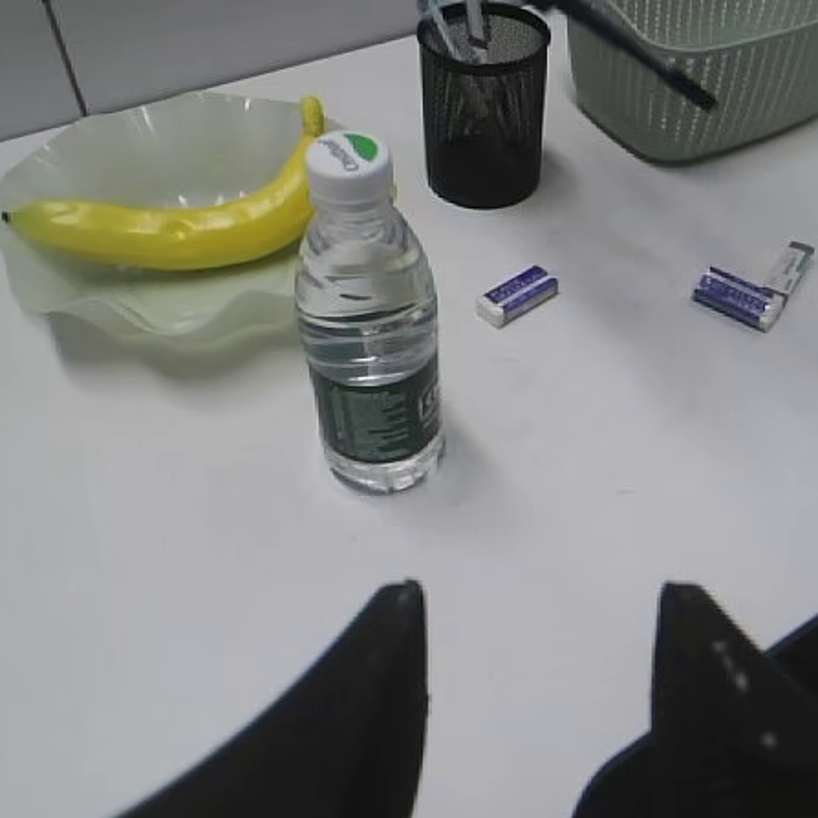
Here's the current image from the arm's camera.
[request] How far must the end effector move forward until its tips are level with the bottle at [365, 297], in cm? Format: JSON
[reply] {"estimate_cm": 24.5}
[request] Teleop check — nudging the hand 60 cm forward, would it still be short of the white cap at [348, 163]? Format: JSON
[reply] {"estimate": false}
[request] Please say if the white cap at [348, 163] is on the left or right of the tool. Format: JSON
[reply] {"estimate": "left"}
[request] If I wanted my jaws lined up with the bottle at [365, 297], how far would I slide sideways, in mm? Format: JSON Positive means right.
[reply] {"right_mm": -64}
